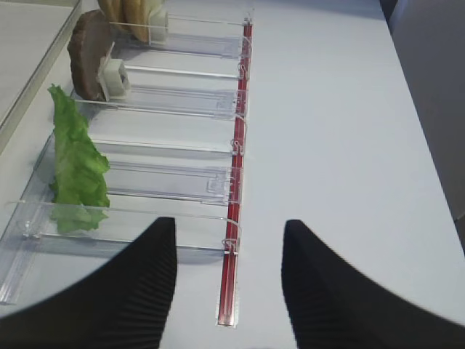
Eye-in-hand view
Q1. What's the remaining forward stroke to the red strip located at (235,203)?
A1. The red strip located at (235,203) is 187 millimetres ahead.

Q2. Relative to the gripper, how far over to the left or right is the red strip located at (235,203)?
A2. 3 millimetres to the right or so.

